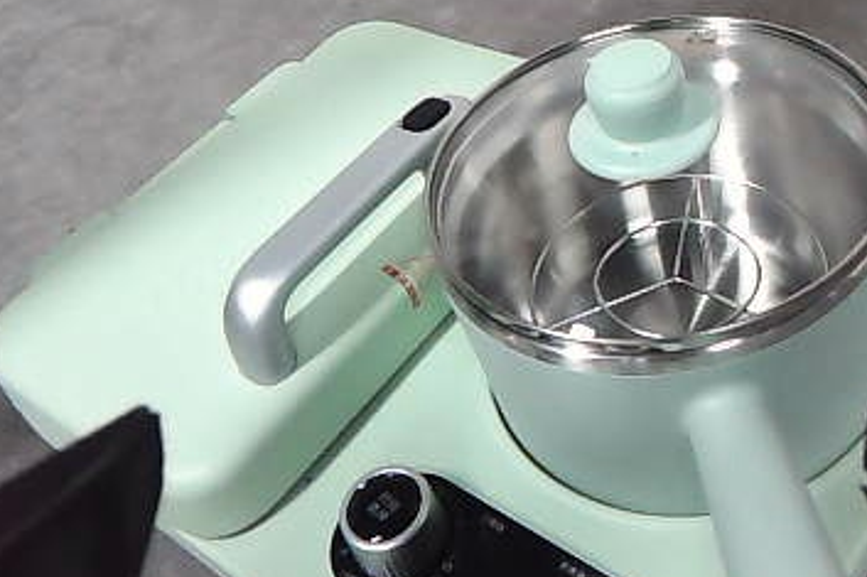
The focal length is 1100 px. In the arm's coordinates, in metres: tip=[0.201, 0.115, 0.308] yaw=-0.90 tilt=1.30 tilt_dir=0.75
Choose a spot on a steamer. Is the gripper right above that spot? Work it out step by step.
Steamer: pixel (666, 227)
Going straight down, the gripper lands: below the picture
Gap right in the picture: about 0.012 m
Gap up in the picture: about 0.216 m
Picture right, in the arm's axes = (cos(yaw), sin(yaw)) = (cos(-0.90), sin(-0.90)) = (0.622, -0.783)
Picture up, in the arm's axes = (-sin(yaw), cos(yaw)) = (0.783, 0.622)
Move = gap right * picture right + gap up * picture up = 0.012 * (0.622, -0.783) + 0.216 * (0.783, 0.622) = (0.177, 0.125) m
New position = tip + move = (0.201, 0.115) + (0.177, 0.125) = (0.378, 0.240) m
Distance to move = sqrt(0.177^2 + 0.125^2) = 0.217 m
Lined up (within 0.02 m)? 0.217 >= 0.02, so no
